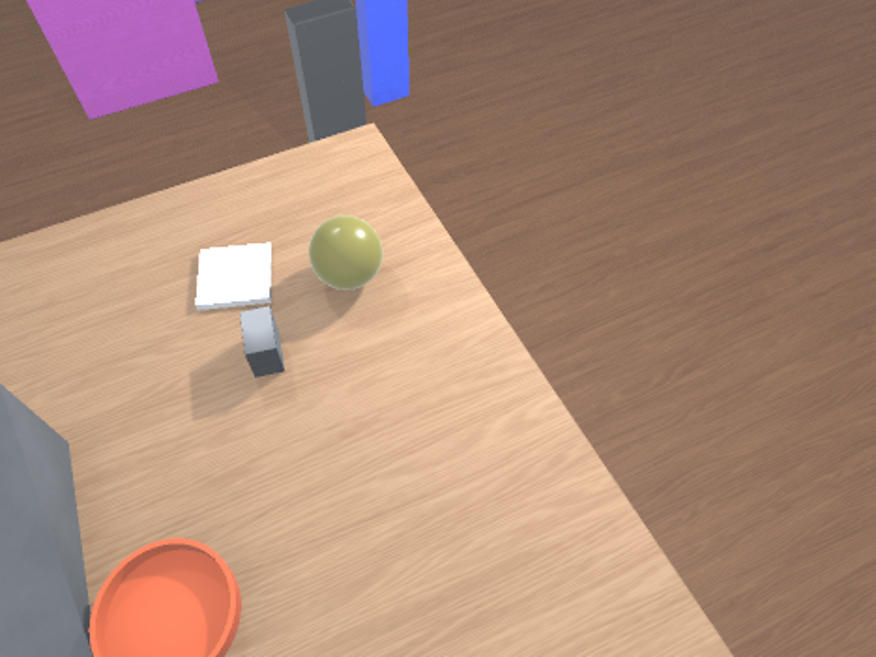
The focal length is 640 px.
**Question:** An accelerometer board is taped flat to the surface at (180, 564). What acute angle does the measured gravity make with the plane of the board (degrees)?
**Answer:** 90 deg

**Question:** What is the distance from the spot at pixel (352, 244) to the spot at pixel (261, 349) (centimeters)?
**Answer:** 11.8 cm

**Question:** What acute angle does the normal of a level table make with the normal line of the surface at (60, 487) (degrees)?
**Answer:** 90 deg

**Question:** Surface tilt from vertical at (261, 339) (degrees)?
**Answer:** 89 deg

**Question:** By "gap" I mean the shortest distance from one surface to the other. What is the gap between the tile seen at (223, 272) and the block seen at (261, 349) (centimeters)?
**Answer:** 3.3 cm

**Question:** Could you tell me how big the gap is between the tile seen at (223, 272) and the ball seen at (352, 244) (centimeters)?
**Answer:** 4.5 cm

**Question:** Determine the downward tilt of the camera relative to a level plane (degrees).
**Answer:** 56 deg

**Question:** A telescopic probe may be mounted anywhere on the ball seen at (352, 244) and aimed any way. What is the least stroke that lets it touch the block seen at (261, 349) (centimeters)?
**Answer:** 5.3 cm

